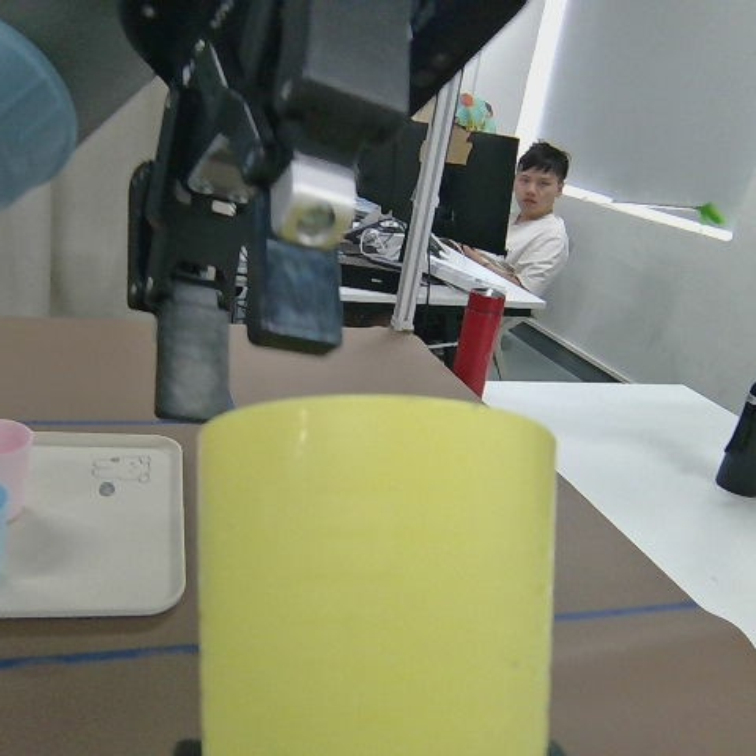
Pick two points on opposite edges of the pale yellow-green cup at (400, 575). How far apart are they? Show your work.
True size ≈ 6.1 cm
Endpoints: (200, 575), (552, 575)
Size in pixels = 552 - 200 = 352 px
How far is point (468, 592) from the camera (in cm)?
11.4
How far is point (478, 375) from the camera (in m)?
1.108
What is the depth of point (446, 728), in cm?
11.1
